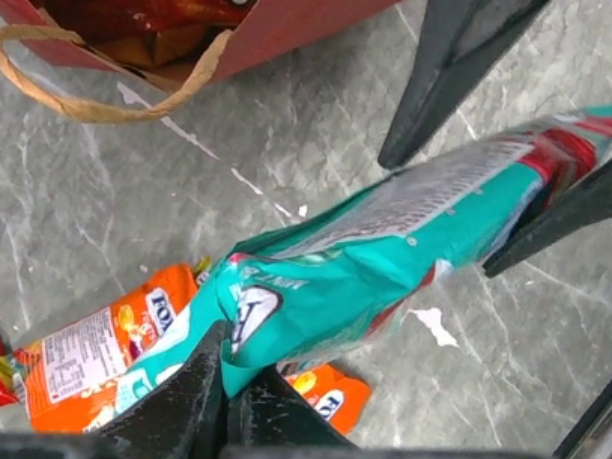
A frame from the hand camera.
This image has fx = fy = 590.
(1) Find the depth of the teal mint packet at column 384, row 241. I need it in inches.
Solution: 4.8 inches
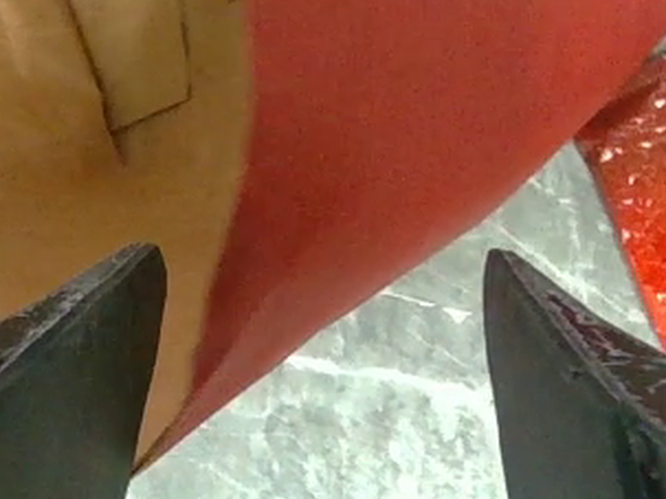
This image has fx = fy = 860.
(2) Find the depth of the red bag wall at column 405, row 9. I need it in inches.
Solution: 5.7 inches
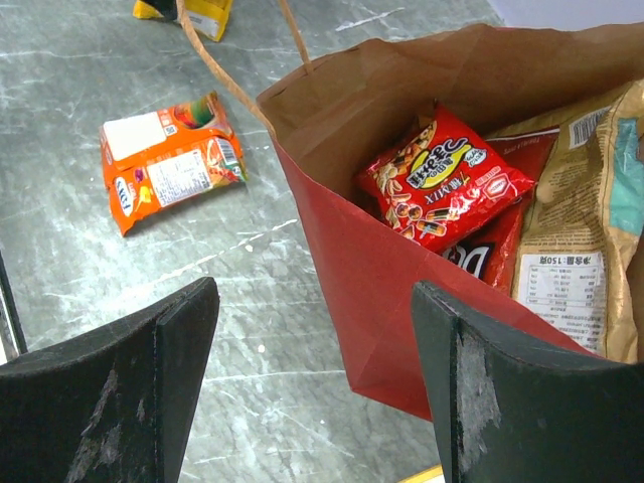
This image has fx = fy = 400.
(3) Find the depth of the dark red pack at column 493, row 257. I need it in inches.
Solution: 11.4 inches
